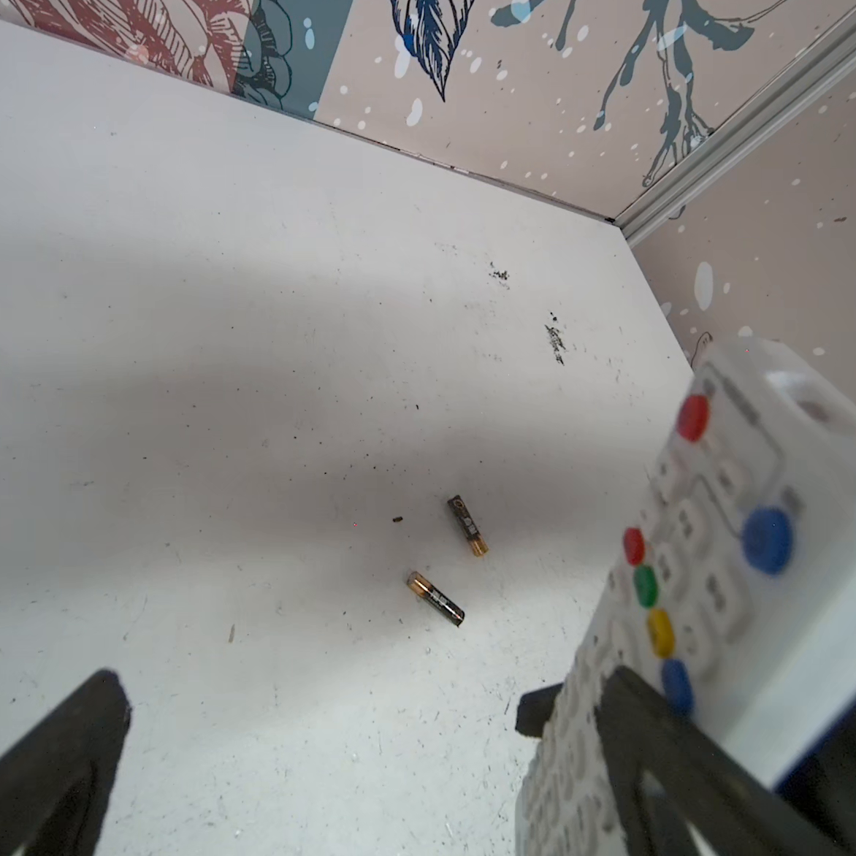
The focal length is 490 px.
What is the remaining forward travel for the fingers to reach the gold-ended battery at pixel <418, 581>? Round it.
Looking down the gripper's axis, the fingertips are behind the gold-ended battery at pixel <418, 581> by 0.18 m.

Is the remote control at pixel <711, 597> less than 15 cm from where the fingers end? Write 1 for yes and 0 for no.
1

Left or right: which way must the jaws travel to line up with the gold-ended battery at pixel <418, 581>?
With respect to the fingers, the gold-ended battery at pixel <418, 581> is located on the right.

